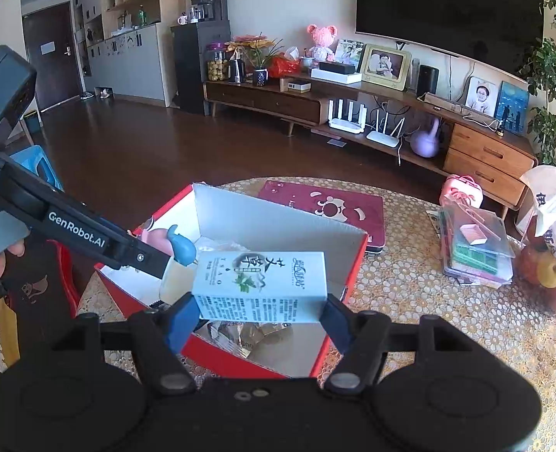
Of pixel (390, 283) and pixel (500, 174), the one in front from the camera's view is pixel (390, 283).
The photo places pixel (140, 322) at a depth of 3.2 inches.
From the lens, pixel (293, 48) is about 70.2 inches away.
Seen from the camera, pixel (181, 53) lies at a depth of 85.2 inches.
